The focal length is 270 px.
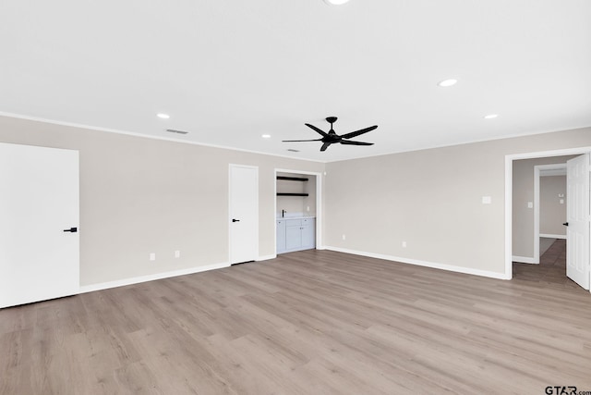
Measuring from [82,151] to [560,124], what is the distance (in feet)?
23.2

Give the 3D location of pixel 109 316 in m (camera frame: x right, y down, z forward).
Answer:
(-2.19, 1.41, 3.24)

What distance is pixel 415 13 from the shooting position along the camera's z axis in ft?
5.36

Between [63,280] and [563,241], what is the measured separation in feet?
41.4

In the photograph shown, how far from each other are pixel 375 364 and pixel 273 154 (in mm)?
5006

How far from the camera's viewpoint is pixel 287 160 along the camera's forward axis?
22.6 ft

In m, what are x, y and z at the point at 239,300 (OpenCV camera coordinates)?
(-0.77, 1.42, 3.81)

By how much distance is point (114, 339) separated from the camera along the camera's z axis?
271 centimetres

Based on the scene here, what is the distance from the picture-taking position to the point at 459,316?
128 inches

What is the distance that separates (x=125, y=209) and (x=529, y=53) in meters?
5.26

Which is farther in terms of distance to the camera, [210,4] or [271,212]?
[271,212]

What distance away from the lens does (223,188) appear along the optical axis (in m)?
5.67

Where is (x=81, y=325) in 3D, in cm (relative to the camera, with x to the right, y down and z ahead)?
(-236, 141, 304)

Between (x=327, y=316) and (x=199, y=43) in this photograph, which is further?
(x=327, y=316)

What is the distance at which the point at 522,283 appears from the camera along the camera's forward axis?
4.52 m

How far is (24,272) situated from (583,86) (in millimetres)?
6708

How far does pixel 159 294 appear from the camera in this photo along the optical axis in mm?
4023

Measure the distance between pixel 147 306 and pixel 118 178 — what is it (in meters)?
2.12

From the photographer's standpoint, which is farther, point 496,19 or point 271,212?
point 271,212

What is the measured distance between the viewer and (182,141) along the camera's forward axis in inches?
201

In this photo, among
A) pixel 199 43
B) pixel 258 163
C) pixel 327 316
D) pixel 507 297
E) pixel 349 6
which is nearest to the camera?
pixel 349 6

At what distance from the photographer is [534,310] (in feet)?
11.2

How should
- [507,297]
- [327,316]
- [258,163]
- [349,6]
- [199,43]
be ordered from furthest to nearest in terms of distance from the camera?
1. [258,163]
2. [507,297]
3. [327,316]
4. [199,43]
5. [349,6]
